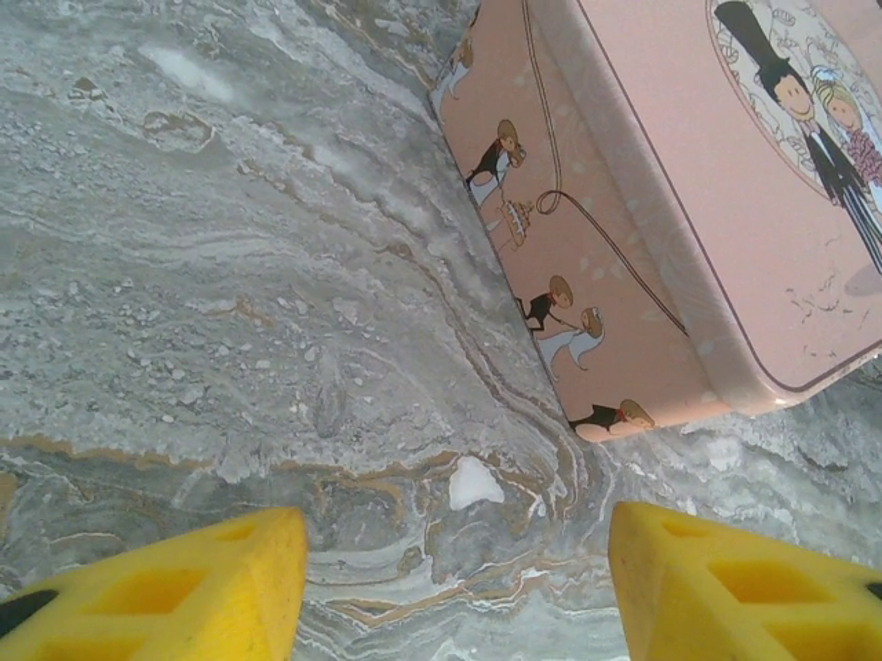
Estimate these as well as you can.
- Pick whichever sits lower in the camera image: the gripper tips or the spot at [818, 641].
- In the camera image, the spot at [818, 641] appears lower than the gripper tips.
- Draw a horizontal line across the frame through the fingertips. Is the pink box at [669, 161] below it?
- No.
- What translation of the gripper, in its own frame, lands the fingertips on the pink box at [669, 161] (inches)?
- It's 2.4 inches right, 1.9 inches up and 3.7 inches forward.
